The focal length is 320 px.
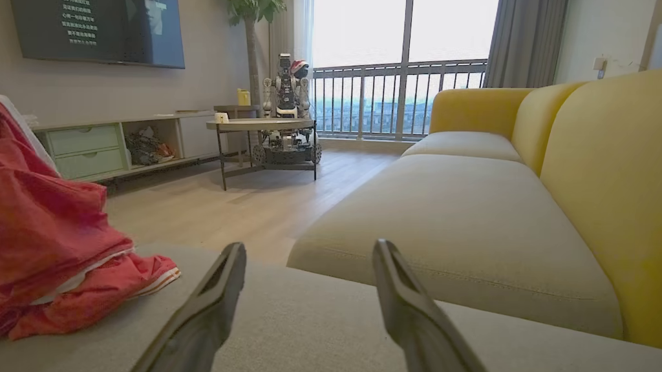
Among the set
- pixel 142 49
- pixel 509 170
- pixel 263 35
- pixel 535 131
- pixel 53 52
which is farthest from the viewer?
pixel 263 35

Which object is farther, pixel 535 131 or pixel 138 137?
pixel 138 137

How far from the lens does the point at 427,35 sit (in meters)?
3.66

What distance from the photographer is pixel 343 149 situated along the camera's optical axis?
13.249 feet

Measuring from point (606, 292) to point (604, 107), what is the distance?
0.56 metres

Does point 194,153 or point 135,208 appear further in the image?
point 194,153

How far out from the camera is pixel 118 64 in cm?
230.8

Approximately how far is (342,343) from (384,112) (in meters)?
3.89

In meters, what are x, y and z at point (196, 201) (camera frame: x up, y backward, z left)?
(-0.100, -1.983, 0.864)

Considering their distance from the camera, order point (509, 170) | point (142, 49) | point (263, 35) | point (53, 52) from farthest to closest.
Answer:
point (263, 35) → point (142, 49) → point (53, 52) → point (509, 170)

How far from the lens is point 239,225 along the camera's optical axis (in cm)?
159.3

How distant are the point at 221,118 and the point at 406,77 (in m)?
2.38

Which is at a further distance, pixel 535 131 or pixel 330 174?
pixel 330 174

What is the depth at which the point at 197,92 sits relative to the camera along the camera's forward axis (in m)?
3.02

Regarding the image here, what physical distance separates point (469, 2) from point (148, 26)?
2.98 m

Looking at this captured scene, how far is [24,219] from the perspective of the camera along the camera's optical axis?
262mm

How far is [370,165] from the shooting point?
309.0 centimetres

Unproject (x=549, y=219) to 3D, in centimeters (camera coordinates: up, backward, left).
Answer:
(-7.4, -70.9, -46.6)

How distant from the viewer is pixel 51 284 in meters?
0.27

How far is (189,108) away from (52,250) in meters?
2.97

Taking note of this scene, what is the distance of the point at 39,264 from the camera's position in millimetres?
265

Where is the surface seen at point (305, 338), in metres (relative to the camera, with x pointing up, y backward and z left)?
(-0.146, -0.289, 0.024)

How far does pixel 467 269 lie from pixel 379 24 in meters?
3.84
